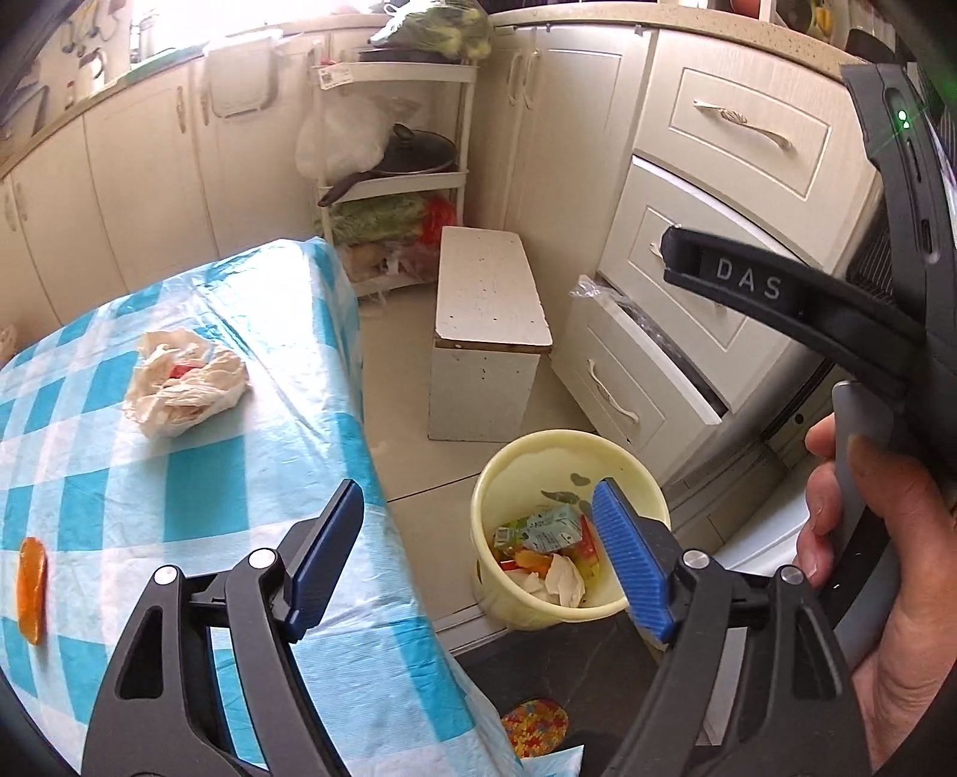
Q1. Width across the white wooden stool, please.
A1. approximately 165 mm

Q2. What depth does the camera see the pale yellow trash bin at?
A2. approximately 447 mm

